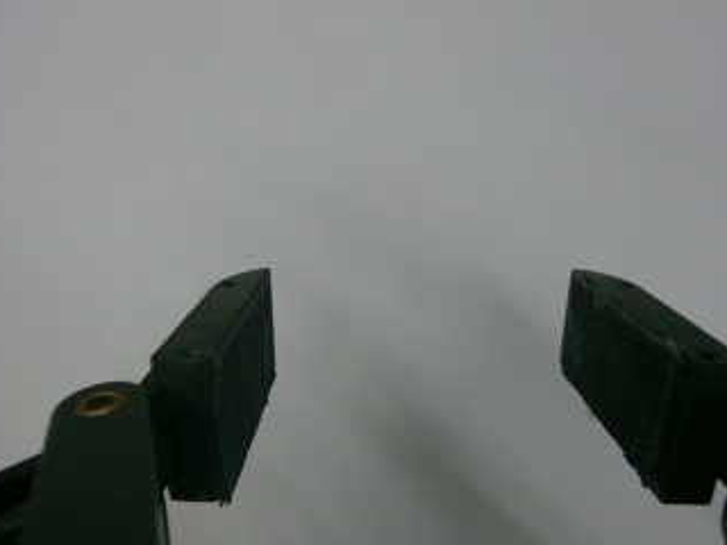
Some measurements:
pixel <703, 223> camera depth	170 millimeters
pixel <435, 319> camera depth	157 millimeters
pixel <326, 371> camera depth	150 millimeters
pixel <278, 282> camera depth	165 millimeters
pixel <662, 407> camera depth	70 millimeters
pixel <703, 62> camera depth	206 millimeters
